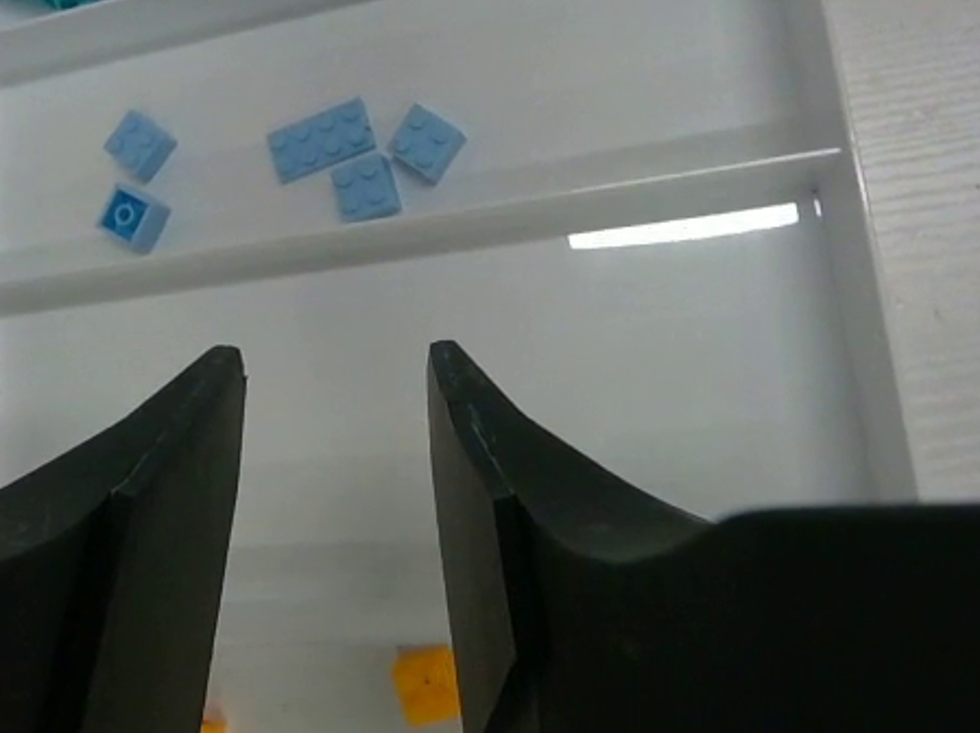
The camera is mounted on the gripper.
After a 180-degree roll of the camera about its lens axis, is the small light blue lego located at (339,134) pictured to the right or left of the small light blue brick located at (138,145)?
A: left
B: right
A

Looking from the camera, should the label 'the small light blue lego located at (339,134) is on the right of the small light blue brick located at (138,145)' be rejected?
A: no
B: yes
A

